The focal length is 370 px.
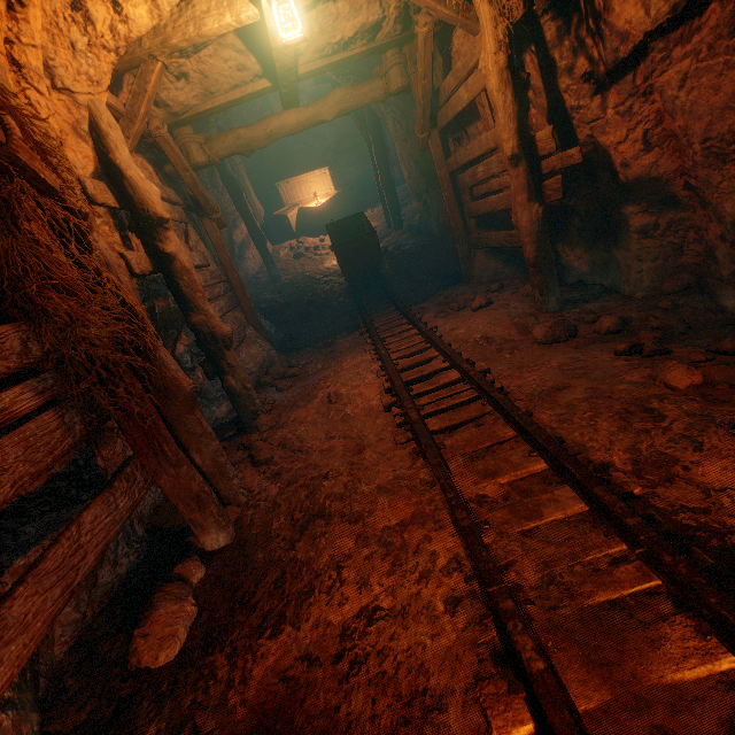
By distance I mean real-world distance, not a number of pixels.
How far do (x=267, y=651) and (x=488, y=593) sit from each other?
117cm

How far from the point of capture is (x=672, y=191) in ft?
11.9

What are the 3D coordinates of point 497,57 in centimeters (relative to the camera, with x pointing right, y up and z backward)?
(136, 323, -383)

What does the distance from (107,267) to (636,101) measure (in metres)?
4.64

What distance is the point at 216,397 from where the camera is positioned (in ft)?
18.2

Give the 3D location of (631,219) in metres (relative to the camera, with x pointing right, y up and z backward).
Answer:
(2.94, 1.65, -4.10)

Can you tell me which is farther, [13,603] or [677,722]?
[13,603]

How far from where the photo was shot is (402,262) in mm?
9891

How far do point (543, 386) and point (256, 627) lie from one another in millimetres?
2740

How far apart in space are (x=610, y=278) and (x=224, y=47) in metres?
5.96

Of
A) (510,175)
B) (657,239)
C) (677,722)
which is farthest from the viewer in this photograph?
(510,175)

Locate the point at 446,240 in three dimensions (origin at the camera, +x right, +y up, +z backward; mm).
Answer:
(1734, 2798, -8102)

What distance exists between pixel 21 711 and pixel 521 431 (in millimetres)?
3291

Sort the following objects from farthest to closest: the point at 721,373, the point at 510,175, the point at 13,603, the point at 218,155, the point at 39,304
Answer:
1. the point at 218,155
2. the point at 510,175
3. the point at 721,373
4. the point at 39,304
5. the point at 13,603

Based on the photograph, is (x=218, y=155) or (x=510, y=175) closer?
(x=510, y=175)

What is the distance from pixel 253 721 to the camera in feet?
5.32

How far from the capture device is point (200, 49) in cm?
475

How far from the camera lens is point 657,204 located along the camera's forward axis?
12.4ft

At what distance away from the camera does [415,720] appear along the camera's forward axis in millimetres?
1424

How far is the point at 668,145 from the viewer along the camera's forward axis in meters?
3.39

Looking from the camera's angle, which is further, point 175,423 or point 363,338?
point 363,338

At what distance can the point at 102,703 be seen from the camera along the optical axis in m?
1.99

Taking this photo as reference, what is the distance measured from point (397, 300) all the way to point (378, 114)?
5401 millimetres
